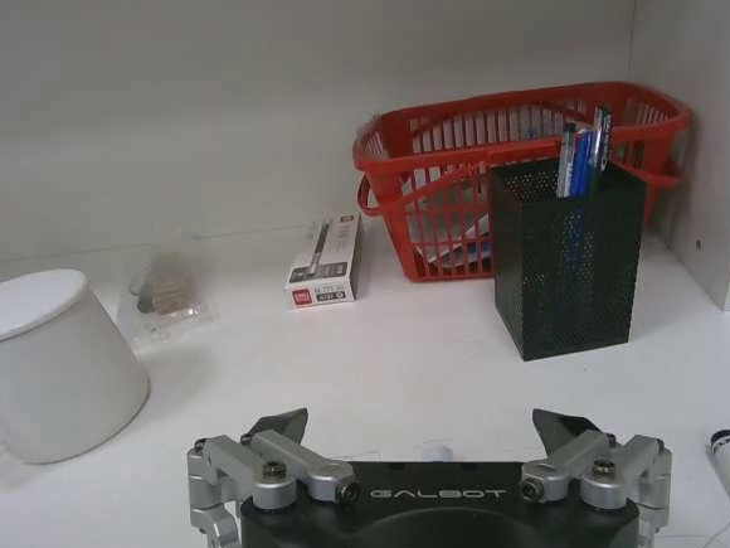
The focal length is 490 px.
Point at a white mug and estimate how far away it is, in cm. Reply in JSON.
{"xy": [56, 365], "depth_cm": 29.0}
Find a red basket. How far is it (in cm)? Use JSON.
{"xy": [510, 150], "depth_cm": 33.1}
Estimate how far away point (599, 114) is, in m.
0.30
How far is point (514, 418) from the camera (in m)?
0.29
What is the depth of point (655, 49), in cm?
40.9
